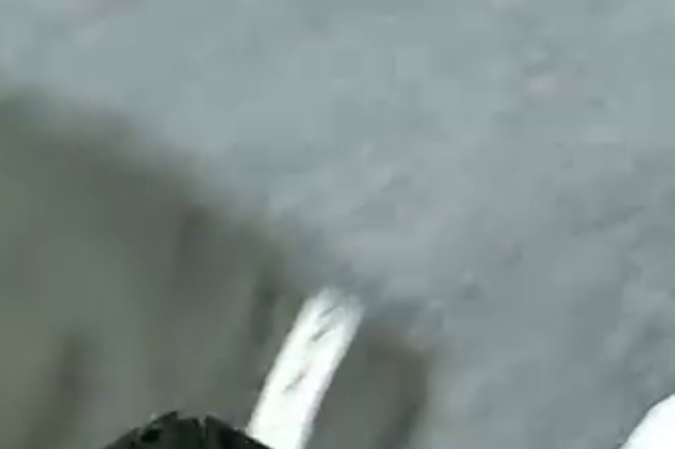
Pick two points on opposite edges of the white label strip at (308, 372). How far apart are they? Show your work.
Real size ≈ 1.3 cm
Opposite edges: (276, 358), (330, 382)
Size in the image = sqrt((330 - 276)^2 + (382 - 358)^2) = 59 px
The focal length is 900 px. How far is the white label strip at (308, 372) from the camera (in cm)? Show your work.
Distance from the camera = focal length * real size / size in the image = 900 * 1.3 / 59 = 19.8 cm
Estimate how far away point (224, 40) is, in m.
0.18
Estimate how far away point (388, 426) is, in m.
0.20
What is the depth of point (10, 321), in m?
0.19
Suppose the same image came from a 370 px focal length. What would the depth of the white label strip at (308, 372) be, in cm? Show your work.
Distance from the camera = focal length * real size / size in the image = 370 * 1.3 / 59 = 8.2 cm
